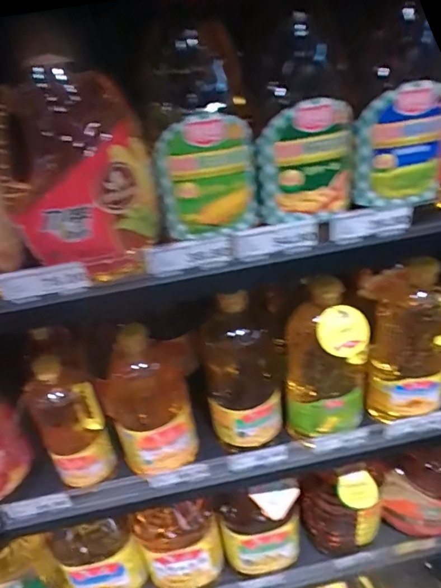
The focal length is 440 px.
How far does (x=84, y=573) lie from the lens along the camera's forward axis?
31.63 inches

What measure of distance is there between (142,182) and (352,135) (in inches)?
8.83

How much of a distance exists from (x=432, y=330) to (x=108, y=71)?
20.99 inches

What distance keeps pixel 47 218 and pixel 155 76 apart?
183 mm

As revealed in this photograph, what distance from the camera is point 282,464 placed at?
27.19 inches

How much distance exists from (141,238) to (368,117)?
0.267m

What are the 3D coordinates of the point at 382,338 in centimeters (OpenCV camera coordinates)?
(25.1, 6.9, 67.8)

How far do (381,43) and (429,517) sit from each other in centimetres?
86.3

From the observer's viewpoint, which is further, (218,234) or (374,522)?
(374,522)

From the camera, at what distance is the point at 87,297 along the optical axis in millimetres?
477

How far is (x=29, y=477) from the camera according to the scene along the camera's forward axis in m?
0.678

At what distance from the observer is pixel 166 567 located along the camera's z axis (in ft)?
2.680

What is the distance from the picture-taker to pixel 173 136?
1.379 ft

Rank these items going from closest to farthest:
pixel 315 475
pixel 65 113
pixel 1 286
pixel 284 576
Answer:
pixel 65 113 → pixel 1 286 → pixel 315 475 → pixel 284 576

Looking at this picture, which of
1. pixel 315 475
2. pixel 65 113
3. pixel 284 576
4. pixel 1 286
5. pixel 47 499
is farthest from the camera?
pixel 284 576

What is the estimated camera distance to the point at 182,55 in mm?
408

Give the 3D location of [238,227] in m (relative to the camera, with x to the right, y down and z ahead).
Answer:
(0.020, -0.073, 0.475)

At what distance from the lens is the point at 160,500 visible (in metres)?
0.682

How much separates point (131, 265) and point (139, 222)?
49 mm

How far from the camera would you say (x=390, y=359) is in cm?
66.5

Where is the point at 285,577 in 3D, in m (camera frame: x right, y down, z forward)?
(0.132, 0.580, 0.894)

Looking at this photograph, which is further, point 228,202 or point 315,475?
point 315,475
